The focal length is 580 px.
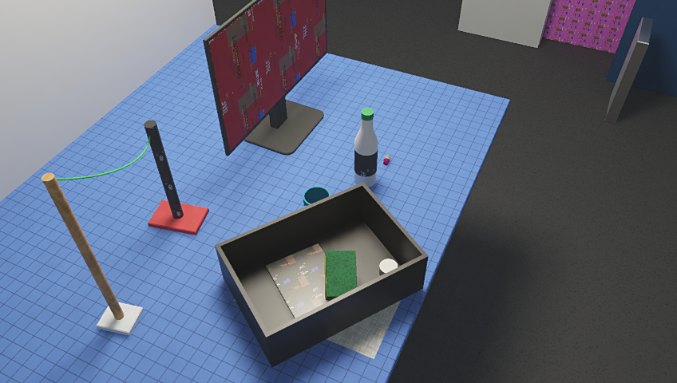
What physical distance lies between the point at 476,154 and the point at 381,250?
1.471 ft

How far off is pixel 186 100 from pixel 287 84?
37.7 cm

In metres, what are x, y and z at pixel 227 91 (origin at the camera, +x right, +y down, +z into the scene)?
(-0.265, -0.238, 1.371)

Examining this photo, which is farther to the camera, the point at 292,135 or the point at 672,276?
the point at 672,276

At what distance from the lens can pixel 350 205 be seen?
1.40 meters

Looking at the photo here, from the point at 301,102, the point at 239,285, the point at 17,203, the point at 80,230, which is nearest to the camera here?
the point at 80,230

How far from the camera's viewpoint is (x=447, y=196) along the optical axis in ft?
4.96

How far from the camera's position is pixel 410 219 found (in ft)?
4.78

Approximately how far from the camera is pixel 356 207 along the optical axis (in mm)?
1415

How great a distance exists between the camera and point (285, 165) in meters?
1.60

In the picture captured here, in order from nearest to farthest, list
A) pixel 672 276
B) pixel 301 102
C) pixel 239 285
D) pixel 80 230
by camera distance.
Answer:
1. pixel 80 230
2. pixel 239 285
3. pixel 301 102
4. pixel 672 276

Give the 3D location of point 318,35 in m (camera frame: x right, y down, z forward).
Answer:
(-0.058, -0.464, 1.715)

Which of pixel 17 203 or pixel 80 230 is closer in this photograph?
pixel 80 230

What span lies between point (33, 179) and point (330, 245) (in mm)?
845

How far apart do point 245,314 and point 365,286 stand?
269 mm

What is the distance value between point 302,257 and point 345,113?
0.57 meters

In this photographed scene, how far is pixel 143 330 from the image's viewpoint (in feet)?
4.07

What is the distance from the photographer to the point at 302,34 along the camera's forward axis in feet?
5.31

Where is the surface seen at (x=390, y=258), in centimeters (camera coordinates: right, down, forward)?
(12.4, 15.8, 136.7)

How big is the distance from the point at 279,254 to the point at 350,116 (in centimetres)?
55.8

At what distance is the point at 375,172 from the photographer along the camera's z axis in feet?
4.98

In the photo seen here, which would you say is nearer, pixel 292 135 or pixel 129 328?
pixel 129 328

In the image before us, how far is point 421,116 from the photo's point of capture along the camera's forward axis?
68.67 inches
